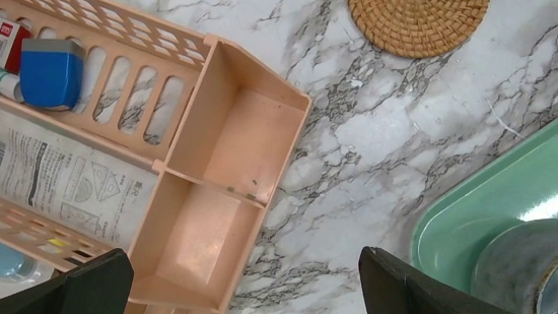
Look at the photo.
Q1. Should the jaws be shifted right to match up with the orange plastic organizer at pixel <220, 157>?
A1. No.

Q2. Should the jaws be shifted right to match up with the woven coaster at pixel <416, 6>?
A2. Yes.

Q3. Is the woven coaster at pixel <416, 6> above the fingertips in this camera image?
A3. Yes.

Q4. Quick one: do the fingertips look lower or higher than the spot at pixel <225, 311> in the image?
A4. Higher.

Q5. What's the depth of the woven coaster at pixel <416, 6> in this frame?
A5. 30.2 cm.

